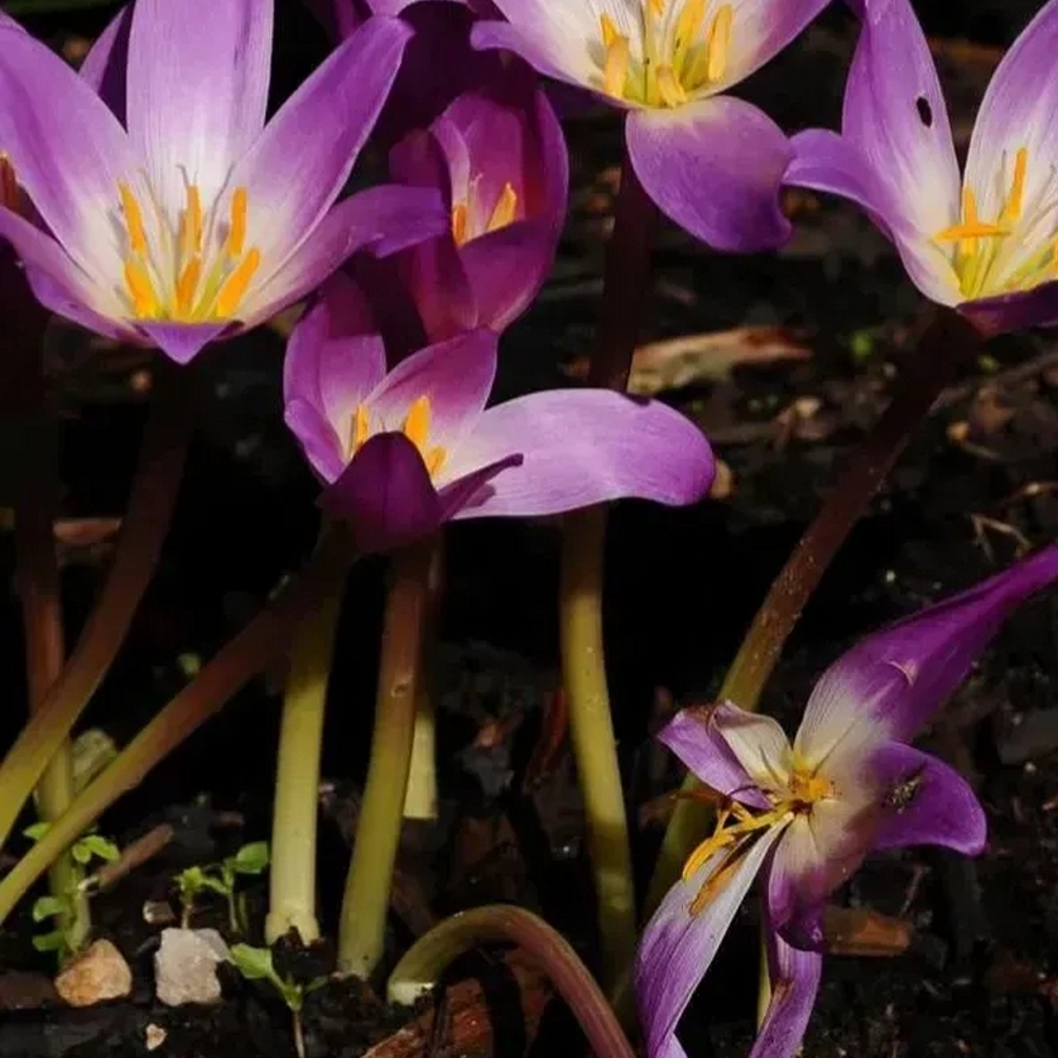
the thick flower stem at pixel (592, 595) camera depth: 19 inches
